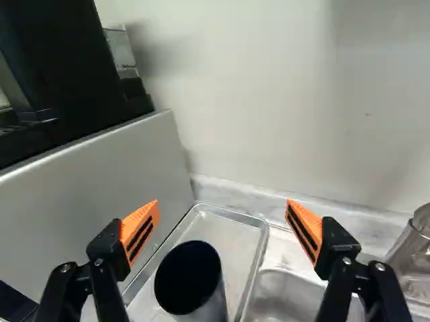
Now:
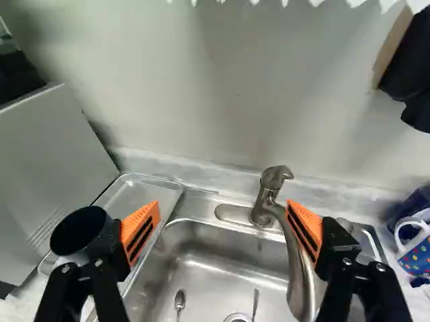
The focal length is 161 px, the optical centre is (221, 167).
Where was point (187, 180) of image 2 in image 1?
[269, 215]
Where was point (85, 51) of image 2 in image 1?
[190, 81]
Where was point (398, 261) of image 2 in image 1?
out of view
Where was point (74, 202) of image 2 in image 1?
[157, 232]
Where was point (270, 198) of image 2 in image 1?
[427, 251]
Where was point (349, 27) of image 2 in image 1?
out of view
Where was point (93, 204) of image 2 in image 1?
[170, 235]
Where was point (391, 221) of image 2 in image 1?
out of view
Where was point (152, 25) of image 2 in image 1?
[272, 47]
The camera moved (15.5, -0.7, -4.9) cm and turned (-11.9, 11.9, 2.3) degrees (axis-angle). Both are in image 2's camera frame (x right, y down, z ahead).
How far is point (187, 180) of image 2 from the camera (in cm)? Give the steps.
Match in image 1: (269, 215)
Lens distortion: small
Corrected for the turn = (269, 215) rotated by (11.9, -11.9, -2.3) degrees = (234, 178)
Disparity in x = 234 - 187 = 47 px
Pixels from centre = 234 - 221 = 13 px
Depth = (focal length × move right - pixels from centre × move ahead) / disparity = (161 × 15.5 - 13 × (-4.9)) / 47 = (2495.5 - (-63.7)) / 47 = 2559.2 / 47 = 54.5 cm
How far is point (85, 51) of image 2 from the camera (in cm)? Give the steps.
Match in image 1: (190, 81)
Lens distortion: too large to triangulate
Depth ≈ 35.9 cm
